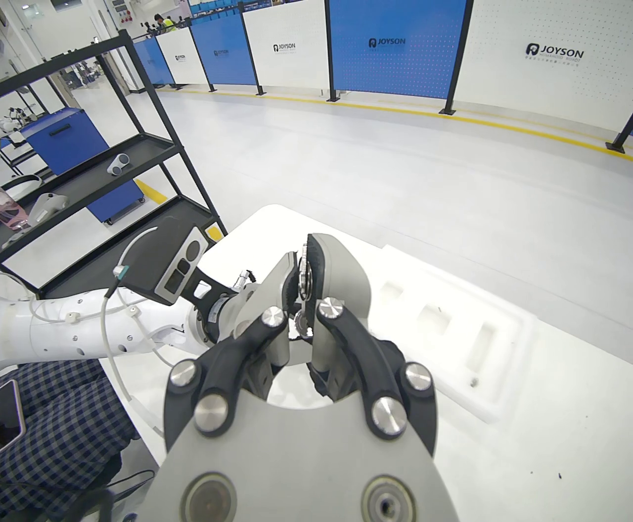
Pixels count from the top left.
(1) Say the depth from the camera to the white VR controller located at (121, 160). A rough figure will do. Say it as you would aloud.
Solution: eighty-eight centimetres
